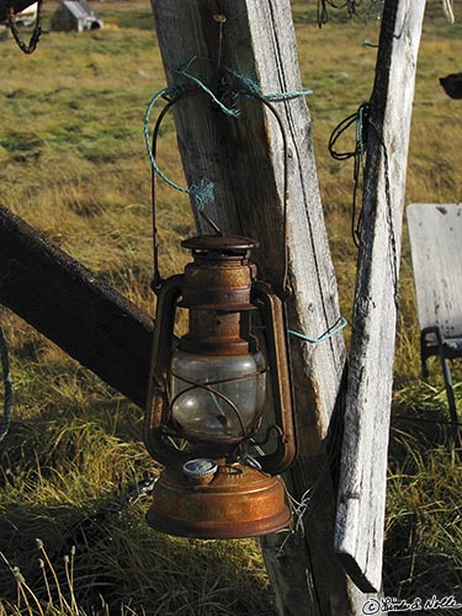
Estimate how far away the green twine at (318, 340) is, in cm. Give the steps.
Edge pixels: (289, 335), (347, 321)
True size ≈ 14.3 cm
Size in the image = sqrt((347 - 289)^2 + (335 - 321)^2) = 60 px
Focal length ≈ 1000 px
Depth = focal length * true size / size in the image = 1000 * 14.3 / 60 = 238.3 cm
